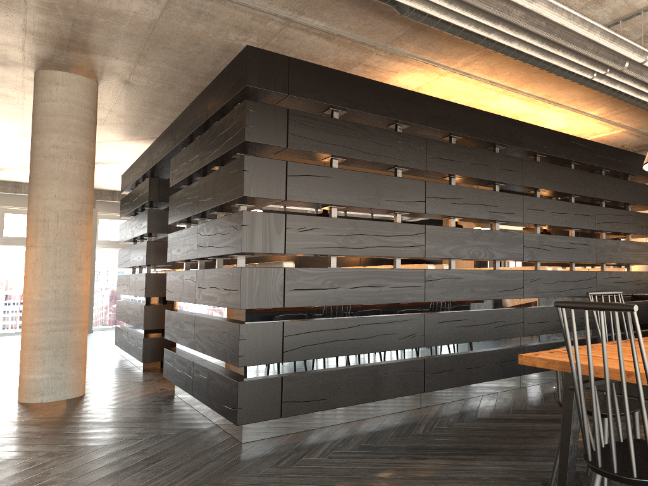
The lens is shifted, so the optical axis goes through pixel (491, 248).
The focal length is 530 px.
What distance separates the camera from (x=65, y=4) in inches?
149

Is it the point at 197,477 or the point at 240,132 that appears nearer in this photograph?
the point at 197,477

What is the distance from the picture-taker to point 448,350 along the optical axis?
4.78m

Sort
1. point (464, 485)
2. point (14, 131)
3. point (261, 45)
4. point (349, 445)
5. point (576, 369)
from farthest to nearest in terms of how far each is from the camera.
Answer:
point (14, 131) > point (261, 45) > point (349, 445) > point (464, 485) > point (576, 369)

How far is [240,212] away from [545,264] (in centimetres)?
550

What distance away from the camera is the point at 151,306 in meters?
6.31

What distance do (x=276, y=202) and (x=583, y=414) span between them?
2944 millimetres

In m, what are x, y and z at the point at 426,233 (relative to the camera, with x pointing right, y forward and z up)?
(-0.56, 4.61, 0.13)

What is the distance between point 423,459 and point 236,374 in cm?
153

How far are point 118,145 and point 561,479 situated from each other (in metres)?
8.32

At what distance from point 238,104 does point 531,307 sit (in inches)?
128

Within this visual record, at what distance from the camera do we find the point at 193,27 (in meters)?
4.15

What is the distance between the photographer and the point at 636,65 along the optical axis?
4068 millimetres

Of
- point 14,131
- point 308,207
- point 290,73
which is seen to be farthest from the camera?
point 14,131

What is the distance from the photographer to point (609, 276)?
6353 mm

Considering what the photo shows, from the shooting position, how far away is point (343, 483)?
2.86 m

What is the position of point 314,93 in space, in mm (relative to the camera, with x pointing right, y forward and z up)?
(-1334, 3975, 1165)

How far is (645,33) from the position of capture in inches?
169

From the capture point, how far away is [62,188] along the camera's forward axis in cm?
497

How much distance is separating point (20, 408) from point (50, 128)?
255 centimetres

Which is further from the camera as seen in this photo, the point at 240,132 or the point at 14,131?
the point at 14,131

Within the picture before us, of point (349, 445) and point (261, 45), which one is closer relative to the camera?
point (349, 445)

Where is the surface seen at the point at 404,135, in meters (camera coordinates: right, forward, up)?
(-0.74, 4.49, 0.97)
